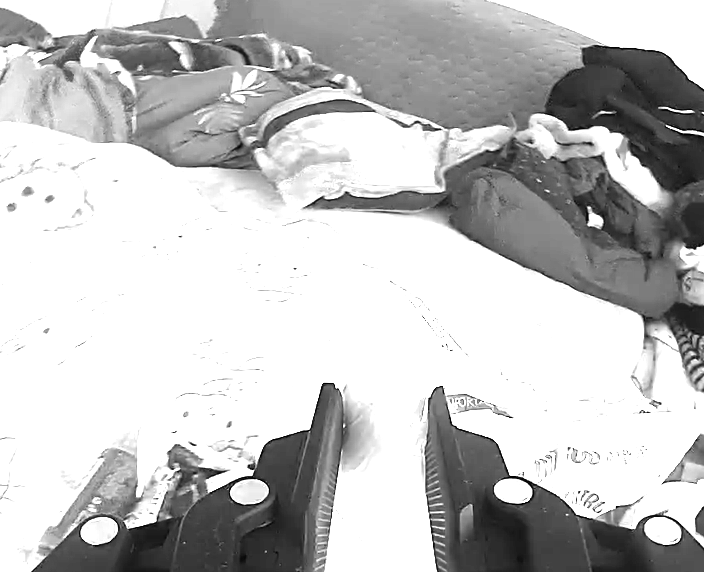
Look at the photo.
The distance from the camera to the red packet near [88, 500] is 22.0 centimetres.
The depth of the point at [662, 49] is 131.5 centimetres.
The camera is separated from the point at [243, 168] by 91.1 centimetres.
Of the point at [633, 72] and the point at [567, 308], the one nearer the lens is the point at [567, 308].
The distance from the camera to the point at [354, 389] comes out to 12.4 centimetres.
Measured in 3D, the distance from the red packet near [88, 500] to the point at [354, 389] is 19.5 centimetres.
